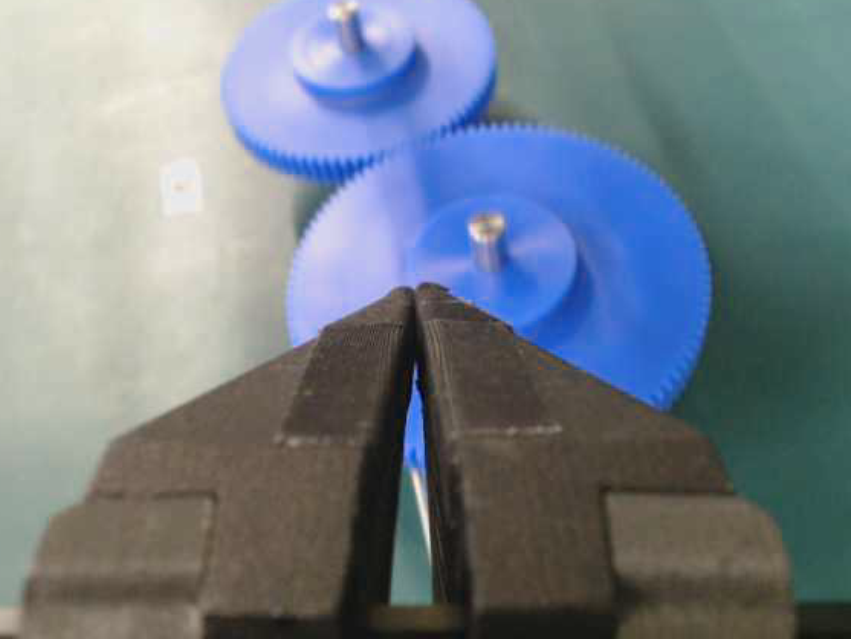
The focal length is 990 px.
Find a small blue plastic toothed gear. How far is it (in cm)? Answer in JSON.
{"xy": [346, 74], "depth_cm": 41.0}
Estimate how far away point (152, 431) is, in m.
0.087
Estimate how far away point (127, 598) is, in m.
0.070
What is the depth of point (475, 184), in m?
0.377
